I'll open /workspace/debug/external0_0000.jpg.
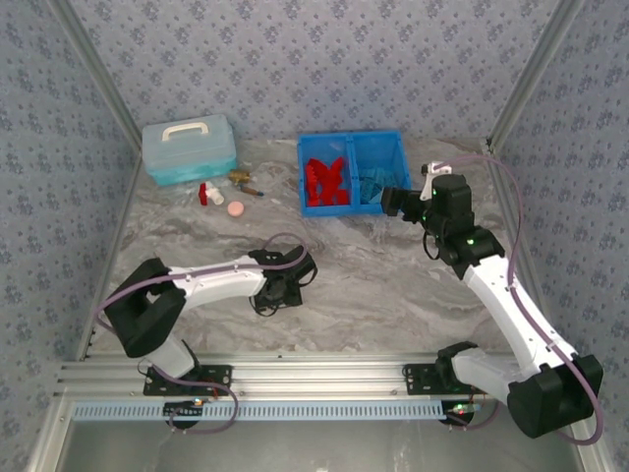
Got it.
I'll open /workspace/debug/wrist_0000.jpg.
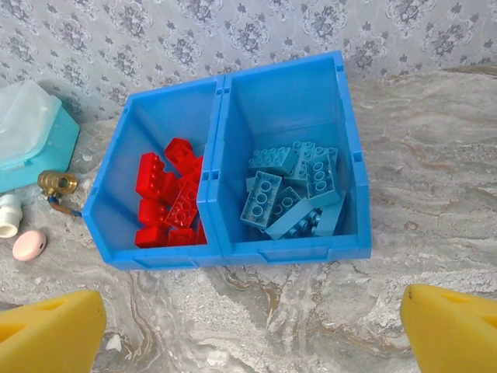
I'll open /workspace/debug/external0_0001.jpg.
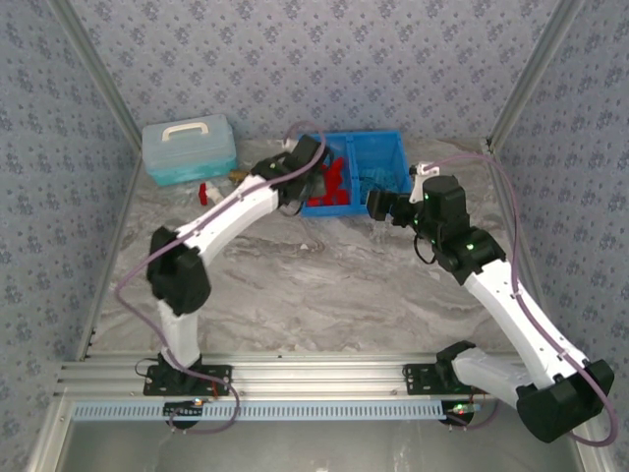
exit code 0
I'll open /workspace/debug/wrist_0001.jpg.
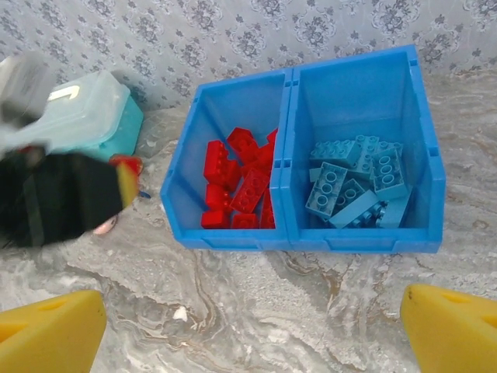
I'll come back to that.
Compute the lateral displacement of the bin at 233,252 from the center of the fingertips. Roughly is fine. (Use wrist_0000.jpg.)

18 millimeters left.

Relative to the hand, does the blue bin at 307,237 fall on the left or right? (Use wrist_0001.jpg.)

Right.

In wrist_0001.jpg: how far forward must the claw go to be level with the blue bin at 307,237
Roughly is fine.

Approx. 212 millimeters.

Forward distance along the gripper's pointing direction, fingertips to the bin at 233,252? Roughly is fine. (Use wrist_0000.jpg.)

Approx. 194 millimeters.

